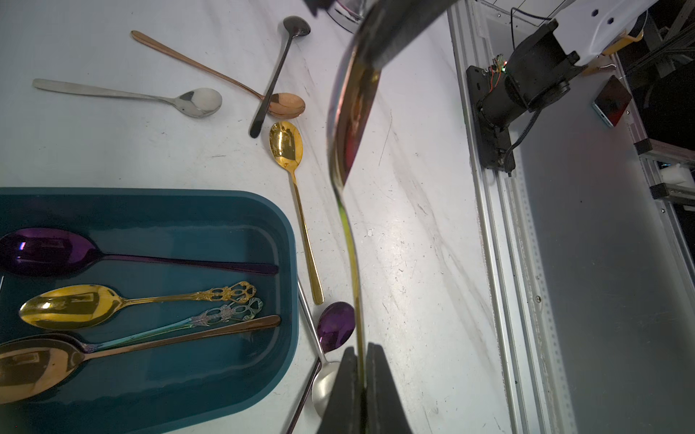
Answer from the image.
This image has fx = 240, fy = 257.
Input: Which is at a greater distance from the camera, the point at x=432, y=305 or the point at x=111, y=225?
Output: The point at x=432, y=305.
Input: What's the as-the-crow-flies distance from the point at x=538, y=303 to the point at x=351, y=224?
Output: I get 318 mm.
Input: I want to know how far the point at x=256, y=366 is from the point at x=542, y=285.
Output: Around 423 mm, point to point.
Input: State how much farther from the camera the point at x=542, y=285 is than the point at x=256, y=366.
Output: 157 mm farther.
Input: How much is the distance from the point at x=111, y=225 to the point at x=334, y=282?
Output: Roughly 219 mm in a straight line.
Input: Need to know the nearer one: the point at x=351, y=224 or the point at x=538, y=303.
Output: The point at x=351, y=224 is nearer.
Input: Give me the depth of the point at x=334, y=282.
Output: Depth: 287 mm.
